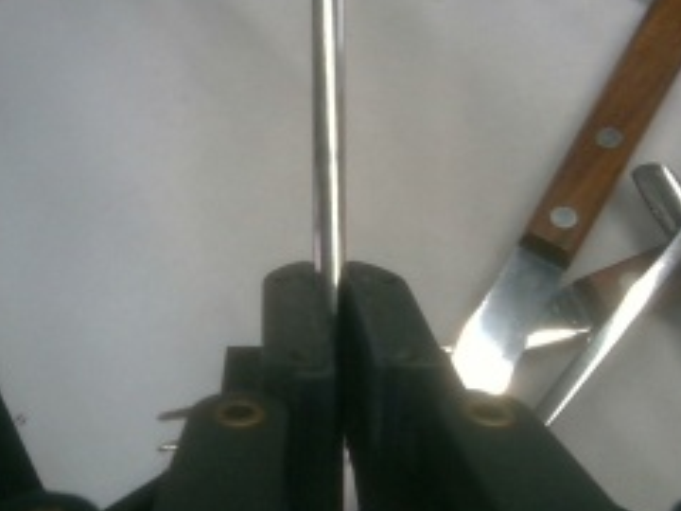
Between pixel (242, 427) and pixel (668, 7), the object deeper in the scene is pixel (668, 7).
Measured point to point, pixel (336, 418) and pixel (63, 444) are 9.9 cm apart.
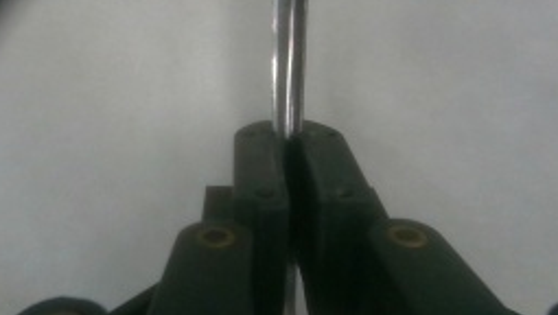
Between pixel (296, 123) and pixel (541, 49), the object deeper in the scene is pixel (541, 49).
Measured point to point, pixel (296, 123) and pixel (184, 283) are 4.5 cm apart.
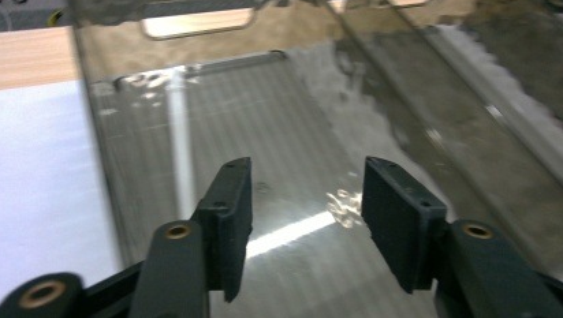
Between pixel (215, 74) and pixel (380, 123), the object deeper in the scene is pixel (215, 74).
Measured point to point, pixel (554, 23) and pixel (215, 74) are 29.2 cm apart.
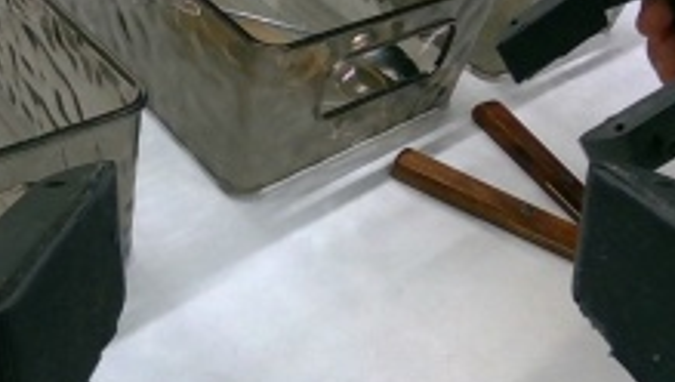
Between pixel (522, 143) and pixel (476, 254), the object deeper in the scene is pixel (522, 143).
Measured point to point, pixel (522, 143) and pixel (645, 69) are 16.2 cm apart.
